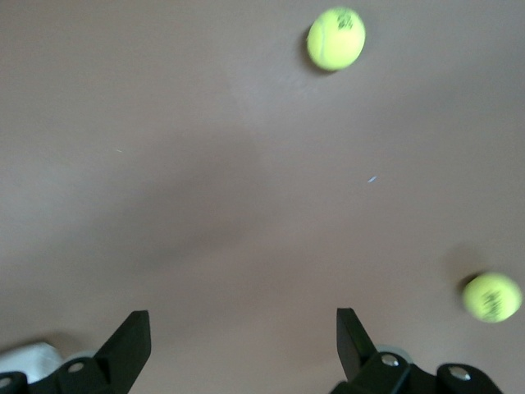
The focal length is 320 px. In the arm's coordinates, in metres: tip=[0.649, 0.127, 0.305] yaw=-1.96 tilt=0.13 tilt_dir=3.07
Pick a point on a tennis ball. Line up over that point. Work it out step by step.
Tennis ball: pixel (336, 36)
Where the gripper would land: (245, 188)
Gap right in the image ≈ 0.110 m
Gap up in the image ≈ 0.190 m
Image right, in the arm's axes = (cos(yaw), sin(yaw)) = (cos(-1.96), sin(-1.96)) = (-0.379, -0.925)
Image up, in the arm's axes = (-sin(yaw), cos(yaw)) = (0.925, -0.379)
Move = gap right · image right + gap up · image up = 0.110 · (-0.379, -0.925) + 0.190 · (0.925, -0.379) = (0.134, -0.174) m
Target = tip + move = (0.649, 0.127) + (0.134, -0.174) = (0.783, -0.047) m
Length of the move = √(0.134² + (-0.174)²) = 0.220 m
Lined up before the move (within 0.02 m)? 0.220 ≥ 0.02, so no
